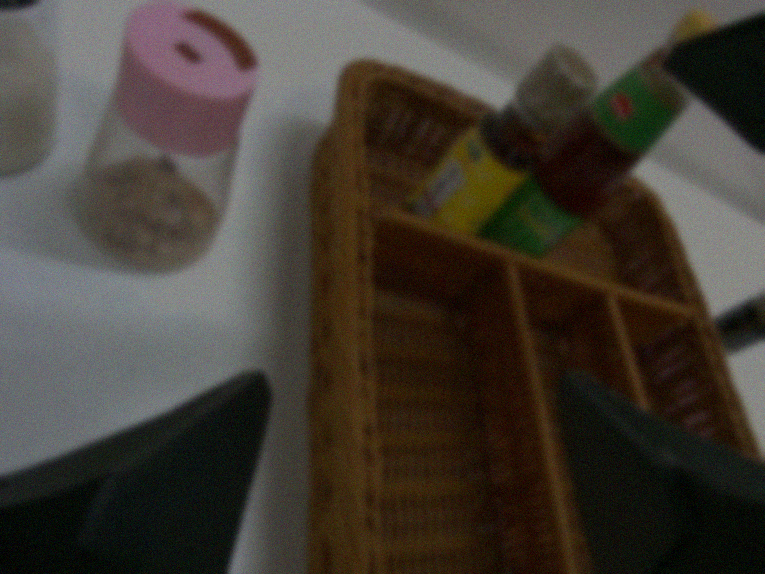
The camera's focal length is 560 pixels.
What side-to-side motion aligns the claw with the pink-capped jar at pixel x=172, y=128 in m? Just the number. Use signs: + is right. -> -0.089
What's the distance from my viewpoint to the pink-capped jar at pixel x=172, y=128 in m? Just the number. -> 0.204
